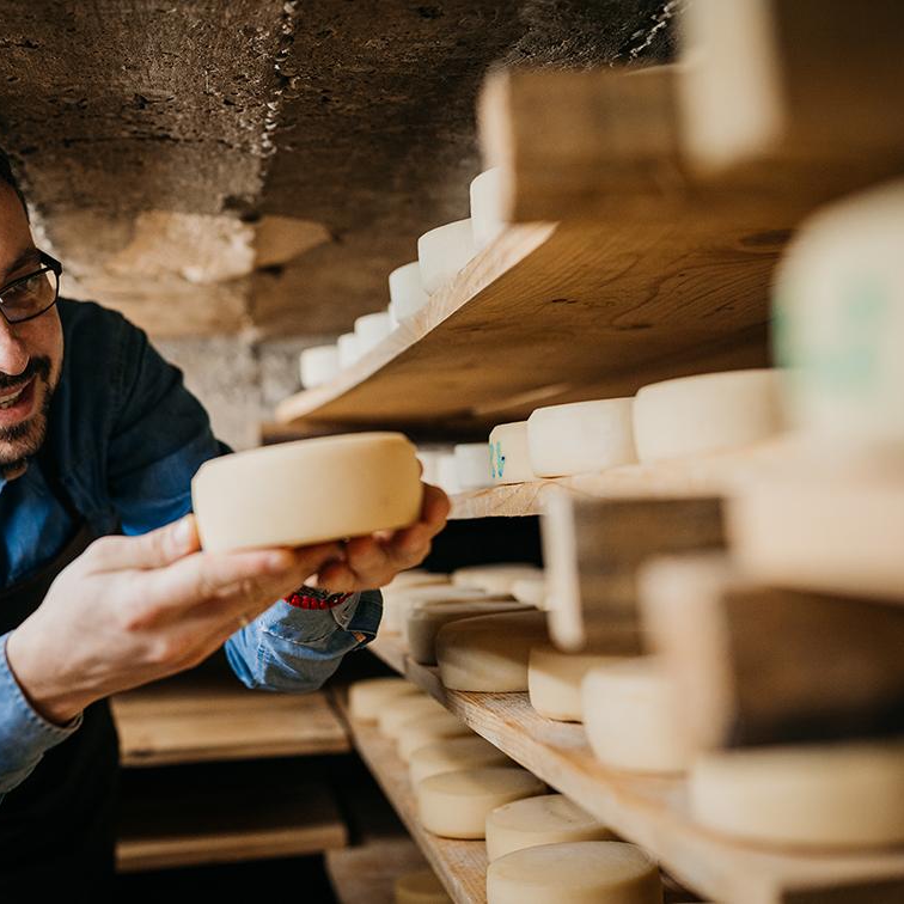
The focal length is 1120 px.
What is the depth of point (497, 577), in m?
1.938
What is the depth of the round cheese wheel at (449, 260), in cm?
113.3
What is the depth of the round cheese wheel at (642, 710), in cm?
79.8
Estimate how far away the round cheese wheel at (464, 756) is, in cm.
161.5
